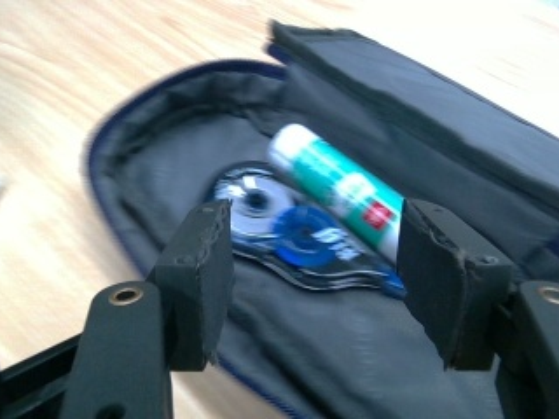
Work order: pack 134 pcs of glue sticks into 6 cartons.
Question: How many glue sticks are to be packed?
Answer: The work order says to pack 134 pcs of glue sticks.

Question: please estimate depth for the open pencil case seen at (179, 164)
No need to be exact.
Answer: 192mm

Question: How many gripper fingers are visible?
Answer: Two fingers

Question: Report the depth value at the spot at (67, 79). No need to be exact.
Answer: 257mm

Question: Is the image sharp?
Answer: No, the image is somewhat blurry, and the top right is brightly lit.

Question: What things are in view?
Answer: A dark open pouch holding a green and white tube and a clear and blue correction tape dispenser, on a light wooden surface, with black gripper fingers in front.

